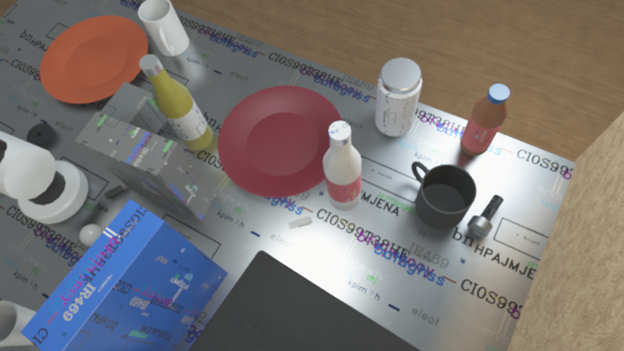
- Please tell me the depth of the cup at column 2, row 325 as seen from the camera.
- 70.4 cm
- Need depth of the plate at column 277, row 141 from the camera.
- 86.0 cm
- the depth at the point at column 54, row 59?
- 100.3 cm
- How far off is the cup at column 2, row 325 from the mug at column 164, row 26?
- 62.3 cm
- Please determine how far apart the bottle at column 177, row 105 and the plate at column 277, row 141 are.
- 20.4 cm
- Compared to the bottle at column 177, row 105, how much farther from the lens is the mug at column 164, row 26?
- 16.8 cm
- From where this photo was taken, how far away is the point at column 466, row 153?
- 81.2 cm
